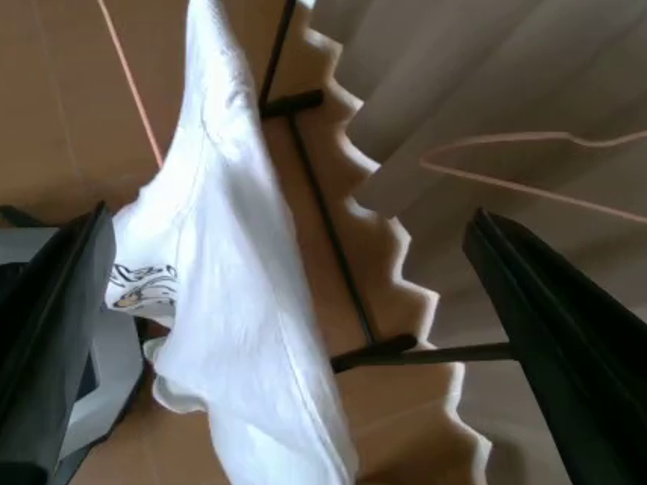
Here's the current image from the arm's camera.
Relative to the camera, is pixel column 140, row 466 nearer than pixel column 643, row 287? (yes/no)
No
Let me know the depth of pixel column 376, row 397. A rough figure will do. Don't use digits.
One hundred twenty-seven centimetres
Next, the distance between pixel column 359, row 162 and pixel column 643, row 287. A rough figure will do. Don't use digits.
Seventy-nine centimetres
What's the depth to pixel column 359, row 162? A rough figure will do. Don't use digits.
One hundred forty centimetres
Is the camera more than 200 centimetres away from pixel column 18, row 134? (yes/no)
No
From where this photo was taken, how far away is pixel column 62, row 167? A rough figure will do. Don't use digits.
One hundred twenty-two centimetres
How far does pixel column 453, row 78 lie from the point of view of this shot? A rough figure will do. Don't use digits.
Ninety-five centimetres
